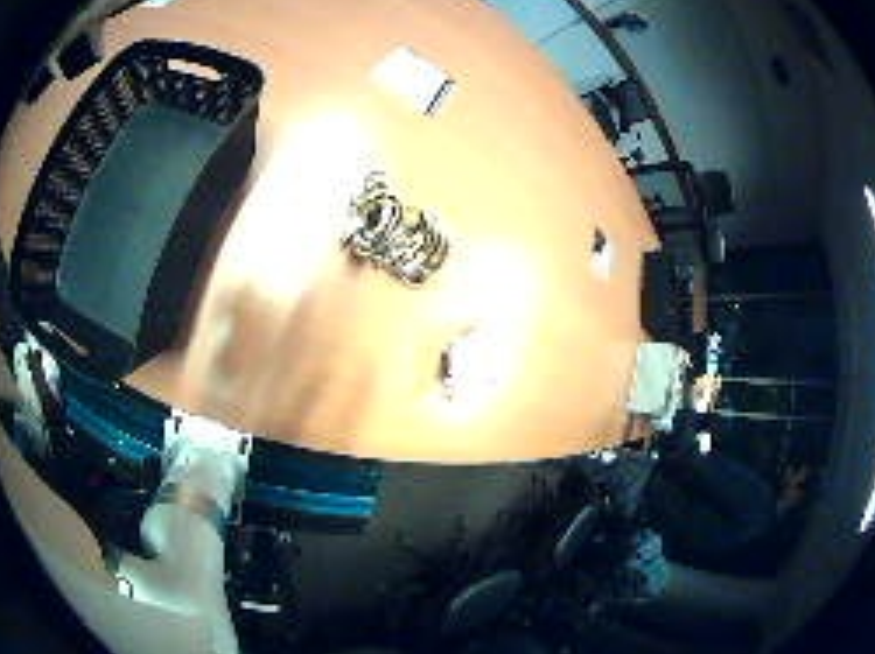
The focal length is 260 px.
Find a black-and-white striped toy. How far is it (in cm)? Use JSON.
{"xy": [397, 229], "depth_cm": 34.2}
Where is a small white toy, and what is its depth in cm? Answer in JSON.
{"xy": [467, 368], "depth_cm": 41.5}
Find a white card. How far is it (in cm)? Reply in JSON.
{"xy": [414, 82], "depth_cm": 43.7}
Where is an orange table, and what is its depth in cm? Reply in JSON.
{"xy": [274, 306], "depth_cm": 32.1}
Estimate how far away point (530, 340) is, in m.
0.60
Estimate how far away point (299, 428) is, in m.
0.33
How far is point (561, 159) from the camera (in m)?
0.72
